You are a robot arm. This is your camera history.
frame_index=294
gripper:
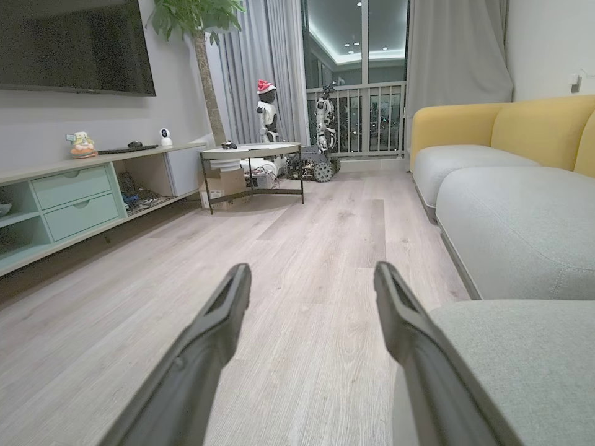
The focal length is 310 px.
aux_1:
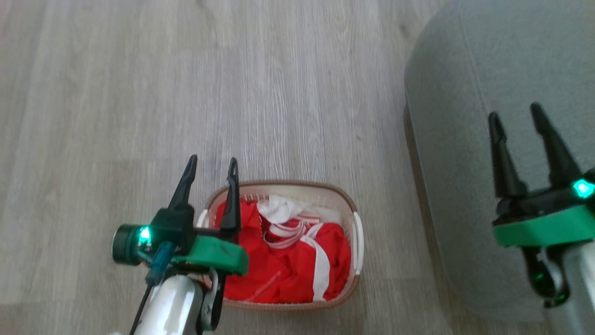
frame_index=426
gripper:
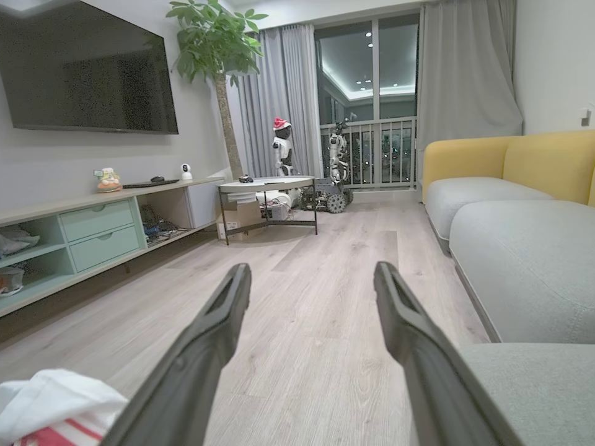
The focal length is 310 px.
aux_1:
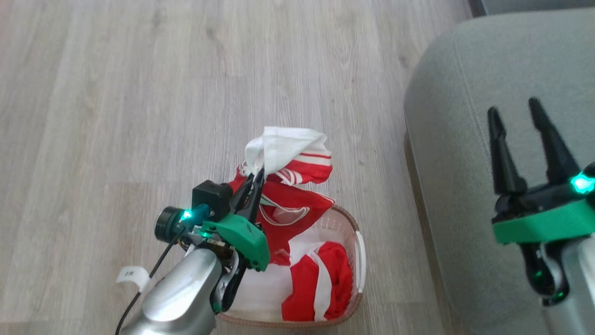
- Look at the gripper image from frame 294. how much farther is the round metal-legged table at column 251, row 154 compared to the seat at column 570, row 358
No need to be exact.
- 7 ft
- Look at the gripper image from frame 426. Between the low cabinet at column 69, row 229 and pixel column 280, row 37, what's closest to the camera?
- The low cabinet at column 69, row 229
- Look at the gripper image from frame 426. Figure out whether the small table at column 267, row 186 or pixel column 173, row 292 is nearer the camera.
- Pixel column 173, row 292
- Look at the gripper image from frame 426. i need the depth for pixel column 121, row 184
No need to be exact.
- 7 ft
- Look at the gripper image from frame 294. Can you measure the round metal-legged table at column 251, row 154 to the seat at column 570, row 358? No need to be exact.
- 7 ft
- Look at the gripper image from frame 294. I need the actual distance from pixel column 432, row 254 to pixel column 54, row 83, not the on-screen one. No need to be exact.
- 7 ft
